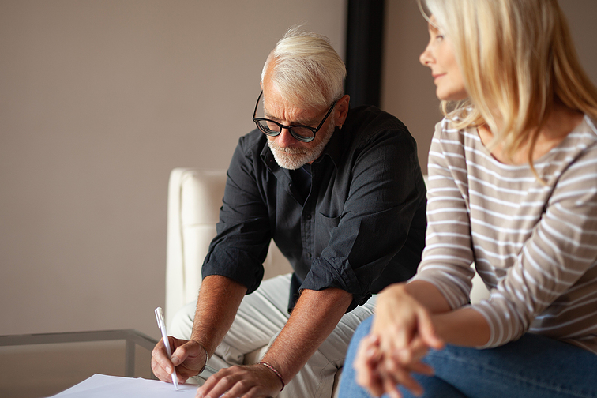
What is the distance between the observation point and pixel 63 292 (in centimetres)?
250

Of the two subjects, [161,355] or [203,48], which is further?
[203,48]

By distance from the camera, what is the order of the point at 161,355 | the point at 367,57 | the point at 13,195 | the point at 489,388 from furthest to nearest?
the point at 367,57 > the point at 13,195 > the point at 161,355 > the point at 489,388

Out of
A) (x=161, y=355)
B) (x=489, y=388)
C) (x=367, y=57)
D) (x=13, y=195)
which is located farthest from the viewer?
(x=367, y=57)

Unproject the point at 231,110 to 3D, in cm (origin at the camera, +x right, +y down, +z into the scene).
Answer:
(-32, -42, 275)

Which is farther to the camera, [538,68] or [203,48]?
[203,48]

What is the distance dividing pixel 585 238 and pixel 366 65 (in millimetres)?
2189

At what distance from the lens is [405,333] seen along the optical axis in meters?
0.63

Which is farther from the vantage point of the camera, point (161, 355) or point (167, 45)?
point (167, 45)

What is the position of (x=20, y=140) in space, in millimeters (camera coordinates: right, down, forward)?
(-1123, -235, 2359)

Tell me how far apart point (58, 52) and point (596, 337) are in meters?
2.26

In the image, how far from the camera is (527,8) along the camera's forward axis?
756 millimetres

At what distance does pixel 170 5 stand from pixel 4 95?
797mm

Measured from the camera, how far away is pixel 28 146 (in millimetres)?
2372

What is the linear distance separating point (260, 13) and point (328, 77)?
1.55m

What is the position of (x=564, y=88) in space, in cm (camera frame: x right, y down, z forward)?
(36, -15, 78)

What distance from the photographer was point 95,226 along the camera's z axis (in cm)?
253

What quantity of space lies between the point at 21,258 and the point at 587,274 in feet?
7.33

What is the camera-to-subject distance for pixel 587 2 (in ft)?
6.02

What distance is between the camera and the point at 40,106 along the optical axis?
2378 millimetres

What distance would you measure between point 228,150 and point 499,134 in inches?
82.2

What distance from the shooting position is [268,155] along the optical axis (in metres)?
1.49

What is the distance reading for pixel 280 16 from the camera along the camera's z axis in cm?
280
